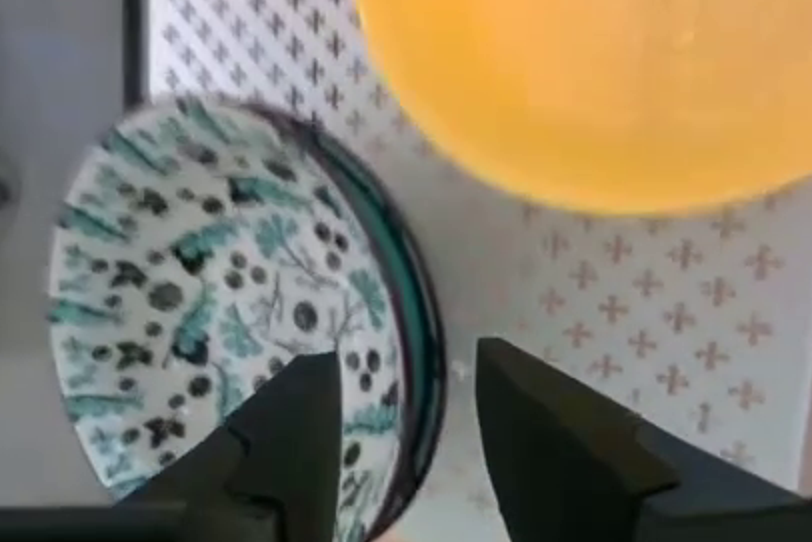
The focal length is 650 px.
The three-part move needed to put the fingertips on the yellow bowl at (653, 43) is 6 centimetres to the right, 5 centimetres up and 6 centimetres forward.
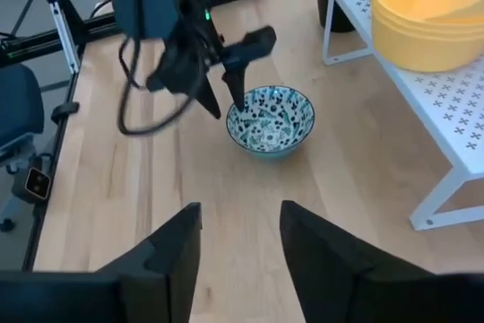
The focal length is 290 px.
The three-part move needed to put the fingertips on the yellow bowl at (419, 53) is 17 centimetres to the right, 6 centimetres up and 18 centimetres forward.
